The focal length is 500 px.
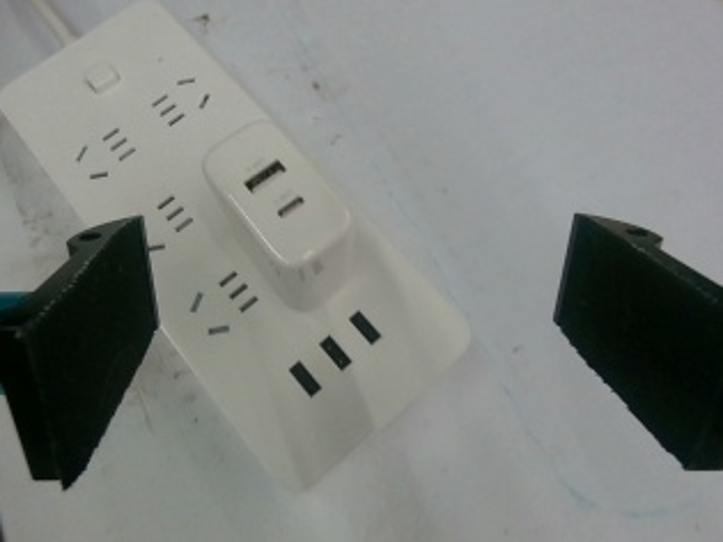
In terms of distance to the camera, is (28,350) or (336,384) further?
(336,384)

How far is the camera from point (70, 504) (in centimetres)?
18.2

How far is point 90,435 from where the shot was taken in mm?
76

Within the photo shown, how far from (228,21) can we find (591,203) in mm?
203

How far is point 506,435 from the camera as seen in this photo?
20.0 centimetres

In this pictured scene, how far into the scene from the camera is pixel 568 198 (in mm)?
235

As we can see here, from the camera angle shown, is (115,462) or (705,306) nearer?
(705,306)

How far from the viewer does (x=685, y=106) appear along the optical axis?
0.831 feet

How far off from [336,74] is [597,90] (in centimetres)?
12.9

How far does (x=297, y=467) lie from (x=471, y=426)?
0.243 feet

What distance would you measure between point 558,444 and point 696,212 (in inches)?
4.85

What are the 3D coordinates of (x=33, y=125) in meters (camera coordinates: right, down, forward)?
(-0.141, -0.063, 0.201)

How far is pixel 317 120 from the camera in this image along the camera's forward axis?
0.794 feet

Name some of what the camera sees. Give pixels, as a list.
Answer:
- charger (283, 226)

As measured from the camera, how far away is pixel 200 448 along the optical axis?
0.192 m

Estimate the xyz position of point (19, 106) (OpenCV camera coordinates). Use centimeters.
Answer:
(-14.9, -7.2, 20.3)

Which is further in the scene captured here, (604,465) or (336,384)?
(604,465)

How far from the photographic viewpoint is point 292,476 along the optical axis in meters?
0.164
